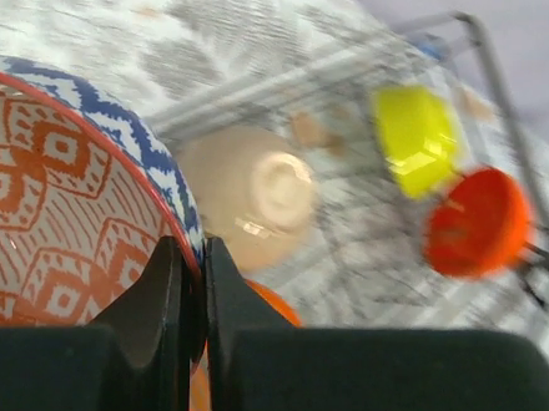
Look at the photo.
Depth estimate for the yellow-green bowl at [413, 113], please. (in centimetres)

46.3 centimetres

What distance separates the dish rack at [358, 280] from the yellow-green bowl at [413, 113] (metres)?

0.171 metres

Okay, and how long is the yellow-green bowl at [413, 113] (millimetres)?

97 millimetres

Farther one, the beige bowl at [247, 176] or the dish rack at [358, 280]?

the dish rack

